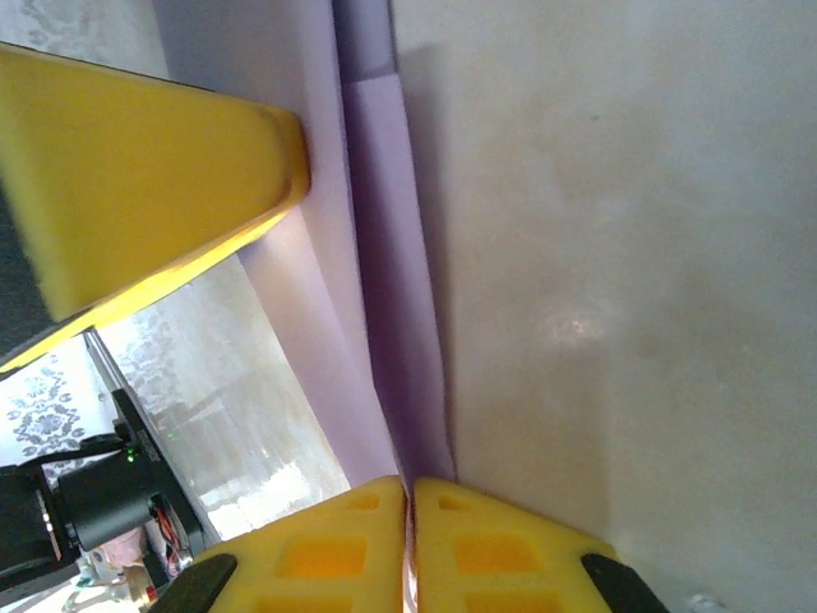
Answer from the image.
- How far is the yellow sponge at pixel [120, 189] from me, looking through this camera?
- 2.7 in
